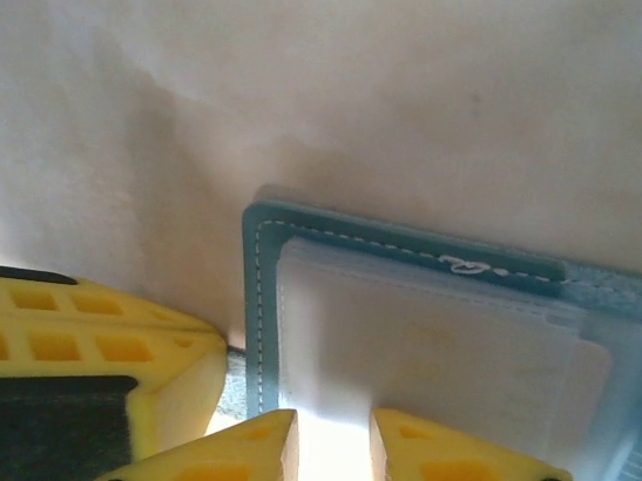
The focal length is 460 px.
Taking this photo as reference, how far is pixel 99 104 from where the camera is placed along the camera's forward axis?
0.102m

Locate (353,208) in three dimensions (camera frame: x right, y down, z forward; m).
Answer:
(0.006, -0.006, 0.083)

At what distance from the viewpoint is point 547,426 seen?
0.076m

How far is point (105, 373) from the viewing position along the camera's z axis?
7.5 cm

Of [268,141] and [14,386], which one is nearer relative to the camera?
[14,386]

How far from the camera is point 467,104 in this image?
0.068 meters

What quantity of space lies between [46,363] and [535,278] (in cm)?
7.8

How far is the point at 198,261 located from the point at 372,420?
0.170 feet

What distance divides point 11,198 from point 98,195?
0.037 metres

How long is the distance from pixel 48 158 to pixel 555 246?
0.116 m

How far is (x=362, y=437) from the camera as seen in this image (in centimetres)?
9.6

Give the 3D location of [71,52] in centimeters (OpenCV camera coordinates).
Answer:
(-5.3, -4.0, 9.9)

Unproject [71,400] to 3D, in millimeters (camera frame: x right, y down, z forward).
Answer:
(-36, 23, 67)

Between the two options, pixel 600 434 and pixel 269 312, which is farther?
pixel 269 312

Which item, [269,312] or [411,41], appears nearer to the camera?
[411,41]

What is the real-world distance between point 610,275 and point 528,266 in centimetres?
1.1

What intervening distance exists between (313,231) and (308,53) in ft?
0.101

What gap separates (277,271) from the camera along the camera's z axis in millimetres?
93

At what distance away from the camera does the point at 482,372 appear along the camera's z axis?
7.8cm

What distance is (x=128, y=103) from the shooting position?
9.8 cm

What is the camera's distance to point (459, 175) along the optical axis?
0.073 meters
